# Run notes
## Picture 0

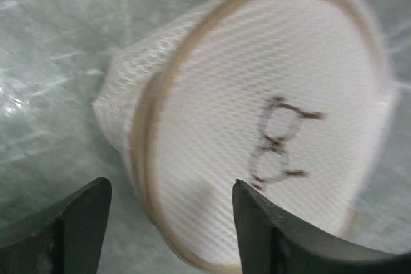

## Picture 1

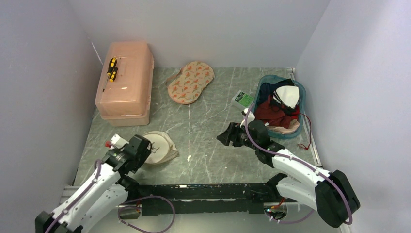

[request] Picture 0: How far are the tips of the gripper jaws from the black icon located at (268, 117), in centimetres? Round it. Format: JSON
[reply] {"value_cm": 7}
